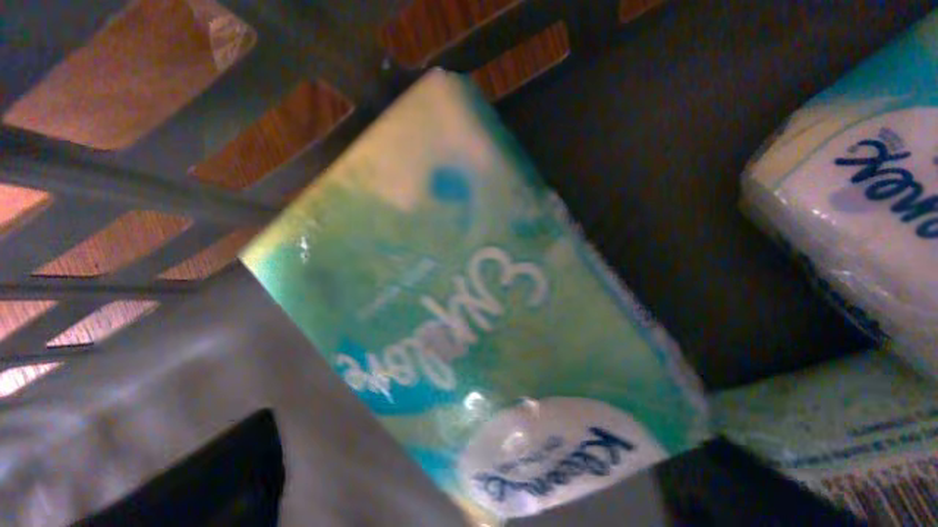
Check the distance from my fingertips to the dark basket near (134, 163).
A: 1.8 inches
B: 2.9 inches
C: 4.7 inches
B
